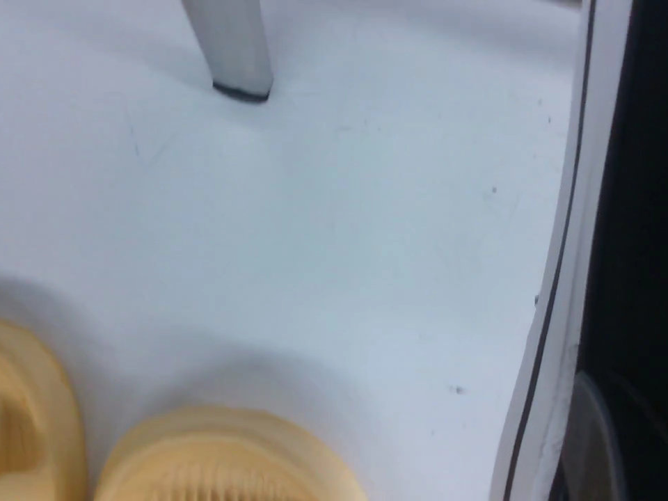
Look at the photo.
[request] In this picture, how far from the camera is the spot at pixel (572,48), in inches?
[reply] approx. 10.4 in
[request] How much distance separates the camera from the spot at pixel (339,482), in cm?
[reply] approx. 21.8 cm
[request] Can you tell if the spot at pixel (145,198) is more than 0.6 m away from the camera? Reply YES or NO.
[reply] NO
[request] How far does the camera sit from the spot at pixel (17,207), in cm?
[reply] approx. 25.1 cm
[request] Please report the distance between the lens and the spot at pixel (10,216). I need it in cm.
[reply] approx. 25.0 cm
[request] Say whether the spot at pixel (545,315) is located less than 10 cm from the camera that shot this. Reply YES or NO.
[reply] NO
